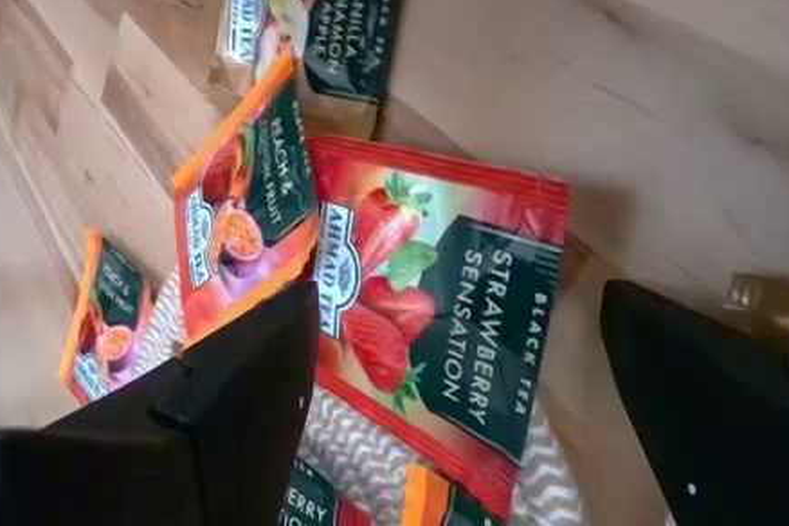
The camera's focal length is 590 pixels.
Prompt: Along the tool's pointing axis, how far past the tip is the red strawberry sachet at column 444, row 227? Measure in cm.
Response: That'd be 1.5cm.

Prompt: Before grasping the red strawberry sachet at column 444, row 227, what lateral and vertical alignment move is needed? Measure in cm.
Response: 0.5cm to the left and 0.9cm up.

